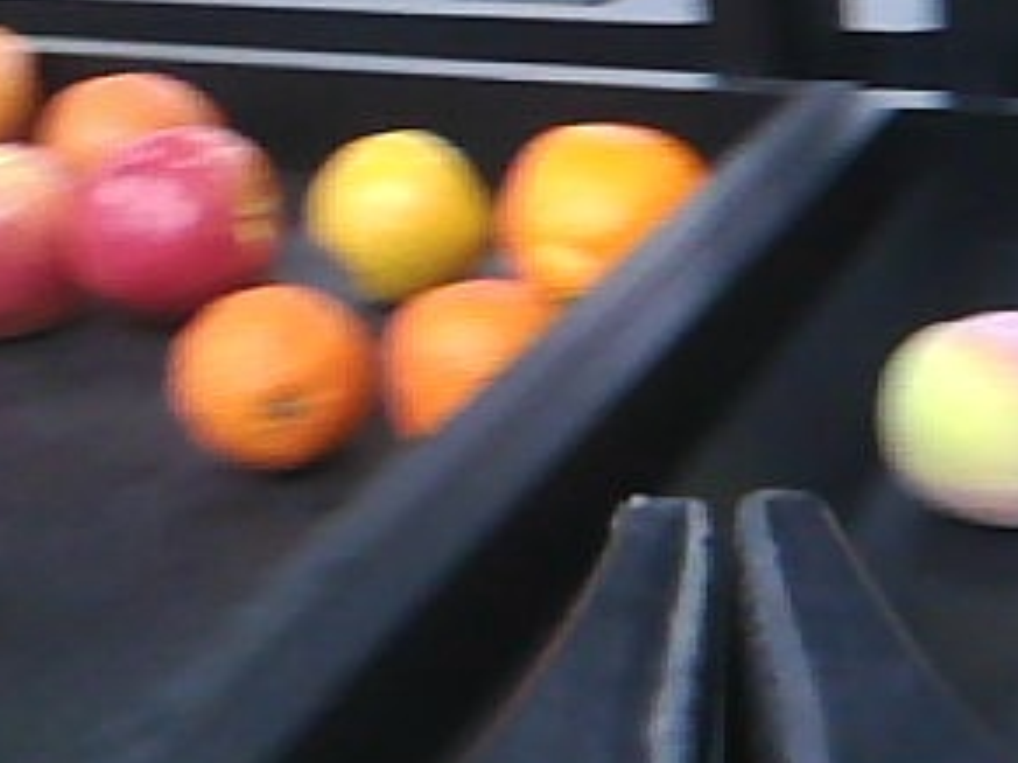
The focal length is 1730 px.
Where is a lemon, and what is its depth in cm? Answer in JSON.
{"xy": [393, 204], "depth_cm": 81.9}
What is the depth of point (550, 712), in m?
0.088
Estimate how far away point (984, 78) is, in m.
0.872
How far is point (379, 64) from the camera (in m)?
1.008
